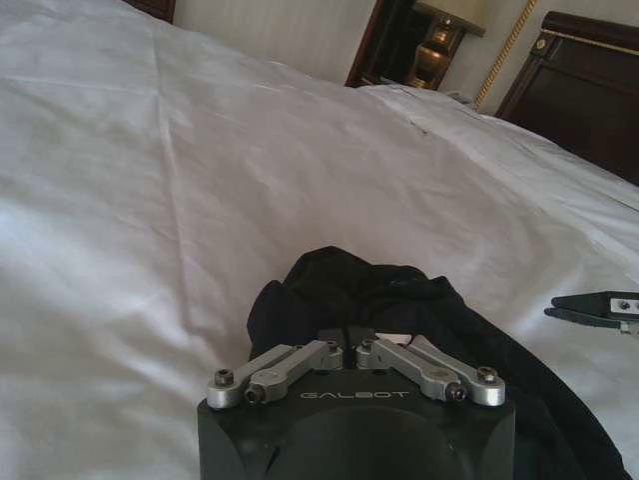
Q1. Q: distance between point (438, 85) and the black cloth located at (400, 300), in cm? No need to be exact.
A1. It comes to 265 centimetres.

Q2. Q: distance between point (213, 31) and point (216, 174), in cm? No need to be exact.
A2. It comes to 302 centimetres.

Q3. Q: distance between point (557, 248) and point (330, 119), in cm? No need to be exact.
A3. It comes to 50 centimetres.

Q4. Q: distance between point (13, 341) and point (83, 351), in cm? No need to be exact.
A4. It comes to 3 centimetres.

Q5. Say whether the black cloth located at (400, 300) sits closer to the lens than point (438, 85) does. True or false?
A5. true

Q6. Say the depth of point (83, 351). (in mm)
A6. 203 millimetres.

